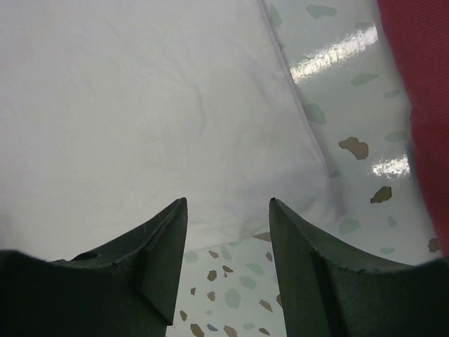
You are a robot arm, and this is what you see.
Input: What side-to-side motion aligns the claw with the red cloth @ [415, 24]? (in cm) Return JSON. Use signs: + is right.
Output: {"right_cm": 9.3}
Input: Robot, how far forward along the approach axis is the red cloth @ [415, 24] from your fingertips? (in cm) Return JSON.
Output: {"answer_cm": 6.1}
